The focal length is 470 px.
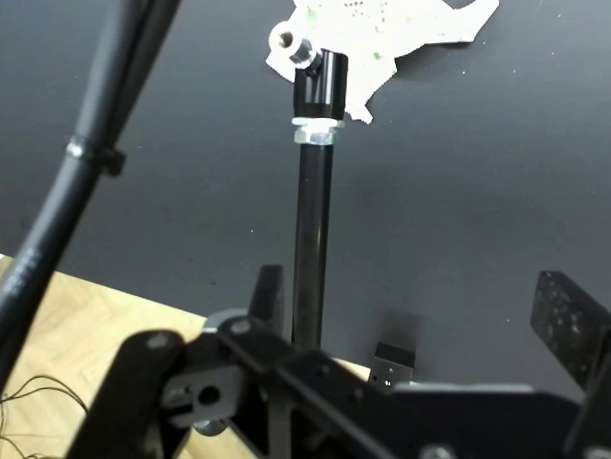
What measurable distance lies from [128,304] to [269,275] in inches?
62.78

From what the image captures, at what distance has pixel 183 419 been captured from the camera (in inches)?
4.47

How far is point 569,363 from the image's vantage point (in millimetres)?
135

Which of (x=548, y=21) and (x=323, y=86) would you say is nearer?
(x=323, y=86)

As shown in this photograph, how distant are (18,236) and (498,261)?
2.027ft

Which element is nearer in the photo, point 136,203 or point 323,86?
point 323,86

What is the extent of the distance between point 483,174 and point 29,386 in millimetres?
1945

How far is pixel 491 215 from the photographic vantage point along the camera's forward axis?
47.0 cm

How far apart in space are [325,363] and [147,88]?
0.52m

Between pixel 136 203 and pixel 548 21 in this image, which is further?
pixel 136 203

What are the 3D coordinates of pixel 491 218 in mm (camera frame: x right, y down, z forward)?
(190, -11, 471)

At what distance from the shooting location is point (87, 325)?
1.68 meters

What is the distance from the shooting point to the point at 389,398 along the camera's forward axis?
83 mm

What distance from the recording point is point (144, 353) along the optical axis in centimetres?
10.4

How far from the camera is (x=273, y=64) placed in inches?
19.48

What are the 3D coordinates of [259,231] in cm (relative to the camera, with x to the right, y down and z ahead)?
(-5.4, 0.2, 54.8)

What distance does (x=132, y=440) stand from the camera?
0.08 m

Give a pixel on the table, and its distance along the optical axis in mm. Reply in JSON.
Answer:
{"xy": [487, 192], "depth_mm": 466}
